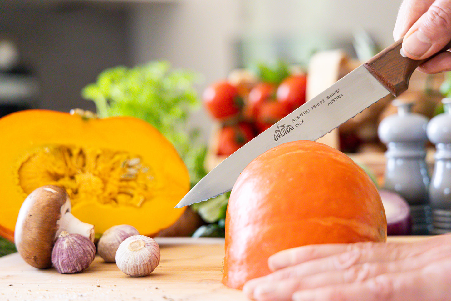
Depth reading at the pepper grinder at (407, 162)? about 19.9in
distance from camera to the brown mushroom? about 15.1in
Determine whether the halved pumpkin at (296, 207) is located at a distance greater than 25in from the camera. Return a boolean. false
